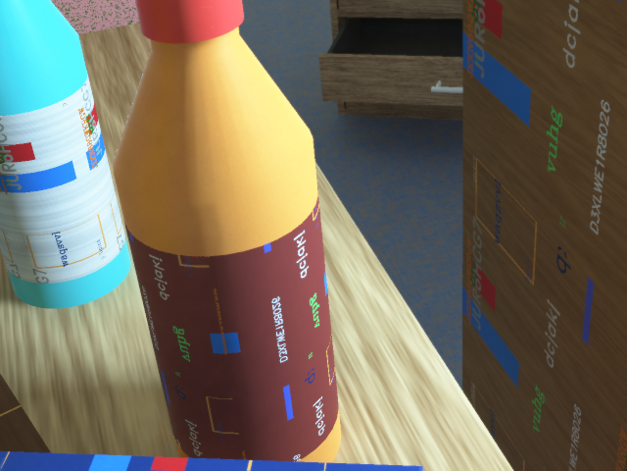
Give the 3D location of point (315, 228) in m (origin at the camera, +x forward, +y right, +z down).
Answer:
(0.314, 0.001, -0.002)

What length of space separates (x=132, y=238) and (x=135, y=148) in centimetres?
3.2

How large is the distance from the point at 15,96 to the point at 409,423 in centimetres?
20.5

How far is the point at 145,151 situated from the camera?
0.29 m

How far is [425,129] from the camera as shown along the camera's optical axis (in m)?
2.08

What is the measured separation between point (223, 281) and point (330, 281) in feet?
0.54

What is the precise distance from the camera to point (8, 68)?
0.39m

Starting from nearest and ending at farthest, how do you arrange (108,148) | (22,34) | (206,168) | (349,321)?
1. (206,168)
2. (22,34)
3. (349,321)
4. (108,148)

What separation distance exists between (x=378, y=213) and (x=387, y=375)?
1.43 metres

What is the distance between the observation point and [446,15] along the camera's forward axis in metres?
1.98

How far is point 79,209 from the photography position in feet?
1.43

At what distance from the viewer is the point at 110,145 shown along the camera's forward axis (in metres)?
0.59

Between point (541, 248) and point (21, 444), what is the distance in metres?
0.52

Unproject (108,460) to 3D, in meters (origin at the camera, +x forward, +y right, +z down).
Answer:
(0.268, -0.056, 0.061)

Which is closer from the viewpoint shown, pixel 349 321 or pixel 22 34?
pixel 22 34

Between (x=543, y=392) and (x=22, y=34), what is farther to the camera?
(x=543, y=392)

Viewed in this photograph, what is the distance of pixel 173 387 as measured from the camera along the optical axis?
1.101 feet

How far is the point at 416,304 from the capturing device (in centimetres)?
159.5

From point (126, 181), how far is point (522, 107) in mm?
543

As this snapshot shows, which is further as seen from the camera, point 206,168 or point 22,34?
point 22,34

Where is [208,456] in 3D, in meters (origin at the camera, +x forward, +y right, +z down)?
(0.346, -0.037, 0.078)

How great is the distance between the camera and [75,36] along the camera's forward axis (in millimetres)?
418

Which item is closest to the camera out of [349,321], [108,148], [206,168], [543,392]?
[206,168]
